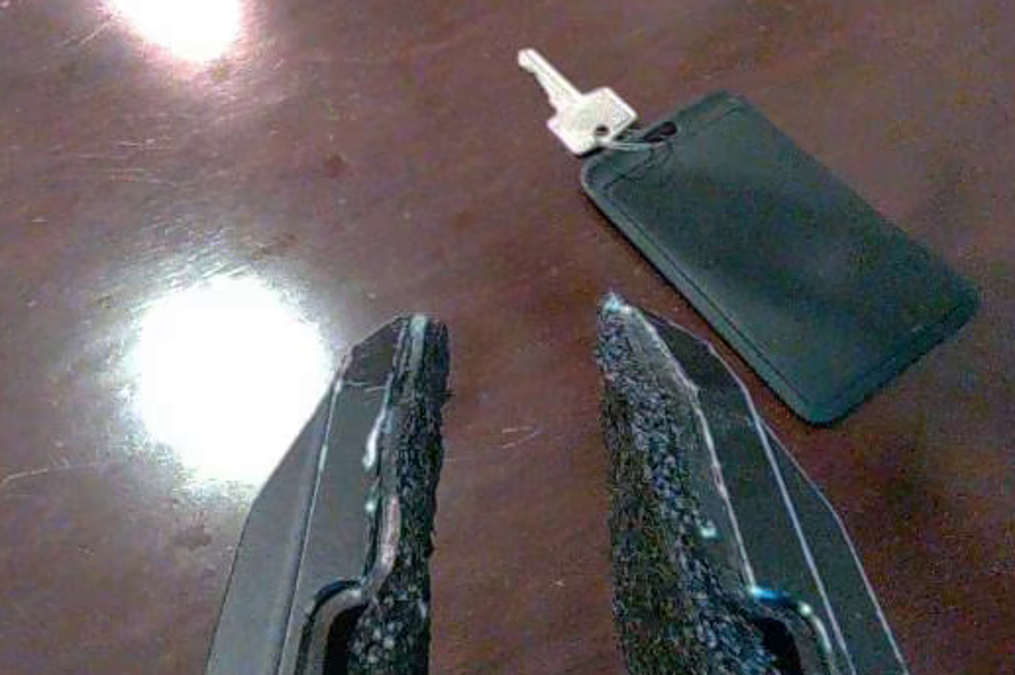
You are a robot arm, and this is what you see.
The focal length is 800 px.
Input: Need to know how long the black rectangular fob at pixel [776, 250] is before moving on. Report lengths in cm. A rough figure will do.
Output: 10 cm.
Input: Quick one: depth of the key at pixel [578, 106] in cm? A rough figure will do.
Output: 27 cm.
